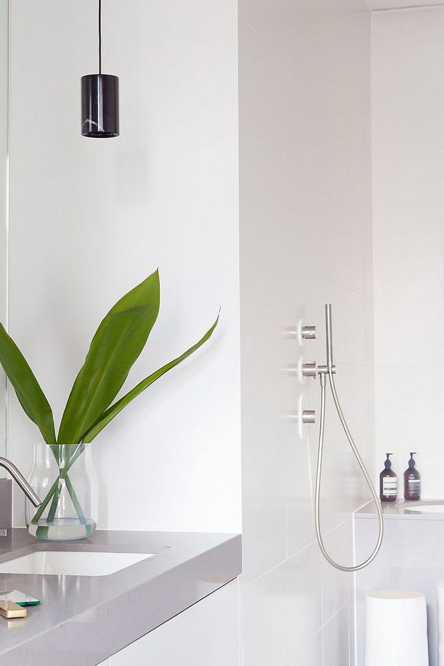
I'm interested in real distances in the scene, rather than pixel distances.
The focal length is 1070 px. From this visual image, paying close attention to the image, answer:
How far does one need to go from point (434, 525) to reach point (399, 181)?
52.7 inches

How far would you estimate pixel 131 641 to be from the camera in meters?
1.65

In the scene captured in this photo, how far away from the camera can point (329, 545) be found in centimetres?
324

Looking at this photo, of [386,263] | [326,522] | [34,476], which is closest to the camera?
[34,476]

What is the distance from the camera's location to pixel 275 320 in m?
2.58

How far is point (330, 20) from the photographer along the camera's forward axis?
11.0 ft

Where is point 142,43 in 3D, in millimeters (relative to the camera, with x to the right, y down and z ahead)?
(-177, -644, 2343)

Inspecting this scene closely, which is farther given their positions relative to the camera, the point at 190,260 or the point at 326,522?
the point at 326,522

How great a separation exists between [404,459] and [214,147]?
7.09 ft

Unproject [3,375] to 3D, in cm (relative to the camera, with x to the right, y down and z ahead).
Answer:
(-50, 10, 242)

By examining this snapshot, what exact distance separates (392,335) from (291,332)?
148 cm

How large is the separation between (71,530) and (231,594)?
0.36 meters

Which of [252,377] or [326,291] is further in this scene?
[326,291]

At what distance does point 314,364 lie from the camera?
9.52 ft

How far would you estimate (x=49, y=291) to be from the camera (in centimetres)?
241

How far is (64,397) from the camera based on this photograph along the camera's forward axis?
7.87ft

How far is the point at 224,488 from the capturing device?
2.26 m

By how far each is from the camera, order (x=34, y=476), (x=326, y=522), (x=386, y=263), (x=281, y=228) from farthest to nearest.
(x=386, y=263), (x=326, y=522), (x=281, y=228), (x=34, y=476)

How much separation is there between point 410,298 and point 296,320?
142 cm

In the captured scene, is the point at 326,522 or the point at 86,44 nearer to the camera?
the point at 86,44

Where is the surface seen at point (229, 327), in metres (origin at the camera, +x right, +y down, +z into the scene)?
(0.02, -0.01, 2.27)

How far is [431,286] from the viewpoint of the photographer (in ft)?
13.5

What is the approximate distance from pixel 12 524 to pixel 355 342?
164 cm
